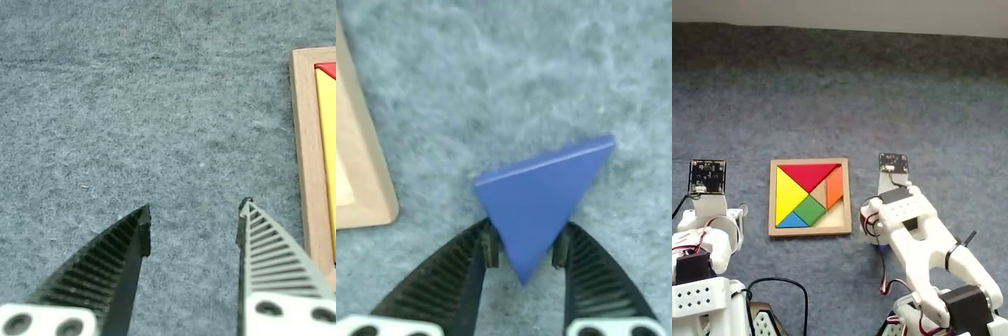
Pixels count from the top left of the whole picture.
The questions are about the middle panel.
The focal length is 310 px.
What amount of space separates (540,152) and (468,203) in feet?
0.12

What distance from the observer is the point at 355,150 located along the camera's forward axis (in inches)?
4.44

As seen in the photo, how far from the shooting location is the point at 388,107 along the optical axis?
0.369ft

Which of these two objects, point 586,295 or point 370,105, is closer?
point 586,295

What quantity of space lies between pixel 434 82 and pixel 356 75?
0.03 meters

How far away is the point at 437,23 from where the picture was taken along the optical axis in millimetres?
100

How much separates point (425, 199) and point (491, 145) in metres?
0.04

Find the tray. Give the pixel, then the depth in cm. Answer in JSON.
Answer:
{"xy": [362, 161], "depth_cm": 11.4}

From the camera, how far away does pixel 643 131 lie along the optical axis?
0.11 metres

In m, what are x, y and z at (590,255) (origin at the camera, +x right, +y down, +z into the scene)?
(0.028, 0.028, 0.101)

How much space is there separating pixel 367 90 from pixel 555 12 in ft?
0.22

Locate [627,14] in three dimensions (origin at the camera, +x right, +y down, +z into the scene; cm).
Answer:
(3.8, -4.7, 9.4)

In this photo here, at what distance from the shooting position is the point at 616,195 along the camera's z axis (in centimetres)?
11.9

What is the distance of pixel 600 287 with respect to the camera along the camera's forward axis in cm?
8.8

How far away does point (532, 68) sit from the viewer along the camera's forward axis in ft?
0.34

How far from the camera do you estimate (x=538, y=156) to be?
0.12 metres

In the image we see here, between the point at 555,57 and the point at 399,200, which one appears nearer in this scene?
the point at 555,57

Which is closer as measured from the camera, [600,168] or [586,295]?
[586,295]
